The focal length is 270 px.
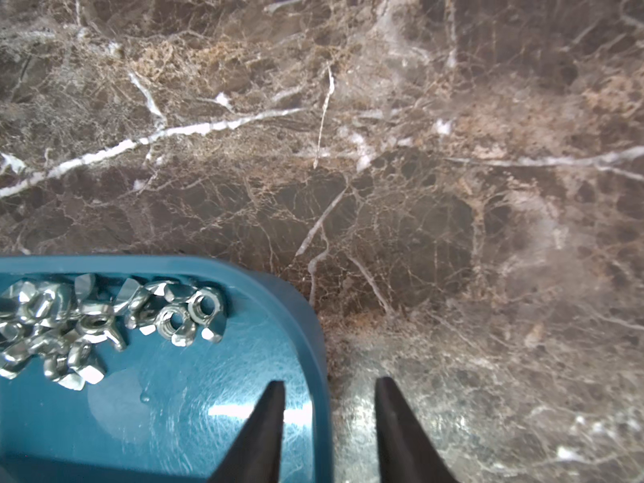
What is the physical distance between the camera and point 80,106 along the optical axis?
0.176 metres

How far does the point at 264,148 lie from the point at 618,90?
18.1 cm

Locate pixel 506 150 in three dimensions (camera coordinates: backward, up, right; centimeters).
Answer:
(-13.8, 4.3, 9.5)

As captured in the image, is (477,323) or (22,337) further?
(22,337)

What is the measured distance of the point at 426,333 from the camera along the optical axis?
0.143 meters

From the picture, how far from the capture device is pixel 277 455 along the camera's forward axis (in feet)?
0.279

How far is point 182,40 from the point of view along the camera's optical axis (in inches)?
6.51

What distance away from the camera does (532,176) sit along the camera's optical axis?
13.6cm

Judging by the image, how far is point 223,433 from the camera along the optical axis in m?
0.157

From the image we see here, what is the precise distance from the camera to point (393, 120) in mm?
146

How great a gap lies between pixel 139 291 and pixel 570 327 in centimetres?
23.2

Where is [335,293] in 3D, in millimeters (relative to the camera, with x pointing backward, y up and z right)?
(-150, -27, 8)

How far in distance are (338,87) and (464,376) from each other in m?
0.160

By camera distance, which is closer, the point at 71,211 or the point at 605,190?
the point at 605,190

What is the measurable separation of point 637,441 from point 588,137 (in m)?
0.140

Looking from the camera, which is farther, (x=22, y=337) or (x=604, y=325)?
(x=22, y=337)

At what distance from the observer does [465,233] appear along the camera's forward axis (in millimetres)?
140
